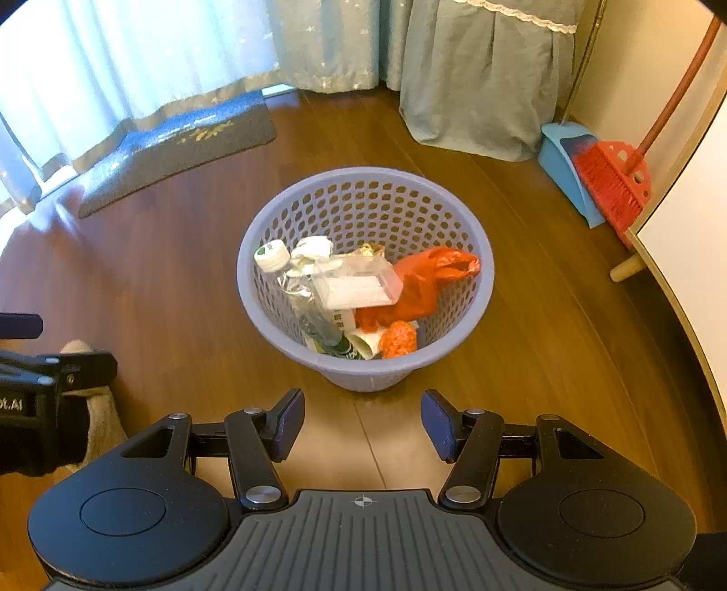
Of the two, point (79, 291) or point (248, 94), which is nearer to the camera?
point (79, 291)

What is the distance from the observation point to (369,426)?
406 millimetres

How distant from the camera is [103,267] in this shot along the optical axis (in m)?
0.516

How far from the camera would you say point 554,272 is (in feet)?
1.762

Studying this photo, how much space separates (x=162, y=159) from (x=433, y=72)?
0.658 meters

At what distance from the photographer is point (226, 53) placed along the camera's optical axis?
0.631 metres

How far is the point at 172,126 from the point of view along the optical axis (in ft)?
2.362

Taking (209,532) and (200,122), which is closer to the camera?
(209,532)

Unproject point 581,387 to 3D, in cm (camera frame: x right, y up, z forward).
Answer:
(35.4, -14.6, 43.6)

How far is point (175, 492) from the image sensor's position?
0.047 m

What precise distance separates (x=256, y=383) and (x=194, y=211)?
370mm

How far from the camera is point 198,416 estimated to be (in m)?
0.406

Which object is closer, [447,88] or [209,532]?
[209,532]

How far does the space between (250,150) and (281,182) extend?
14.5 centimetres

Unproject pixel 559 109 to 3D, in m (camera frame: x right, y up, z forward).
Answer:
(0.467, 0.445, 0.595)

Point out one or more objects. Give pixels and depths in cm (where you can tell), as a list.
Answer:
- lavender perforated waste basket [364, 180]
- blue dustpan [568, 168]: 59.1 cm
- clear plastic box [359, 284]
- red plastic bag [427, 282]
- white cap [273, 257]
- orange net ball [399, 339]

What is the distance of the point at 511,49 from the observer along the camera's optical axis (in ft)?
1.603

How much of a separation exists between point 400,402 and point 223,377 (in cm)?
25.2
